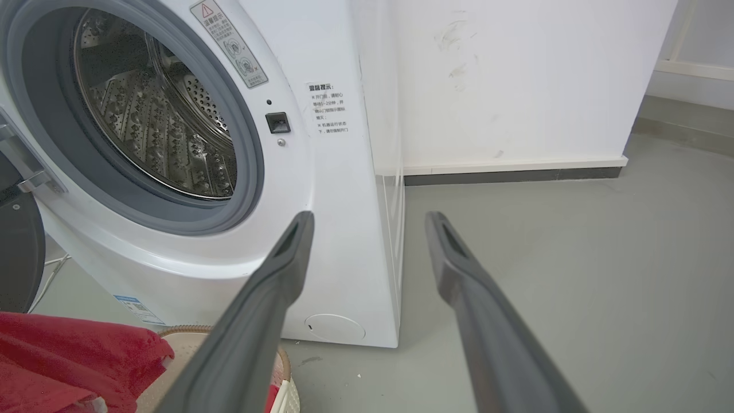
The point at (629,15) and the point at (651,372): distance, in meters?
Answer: 0.765
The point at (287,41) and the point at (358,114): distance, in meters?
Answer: 0.085
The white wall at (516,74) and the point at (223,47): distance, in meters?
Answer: 0.757
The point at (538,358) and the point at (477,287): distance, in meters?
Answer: 0.023
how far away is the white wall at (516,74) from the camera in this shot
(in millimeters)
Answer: 754
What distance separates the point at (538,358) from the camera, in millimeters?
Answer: 59
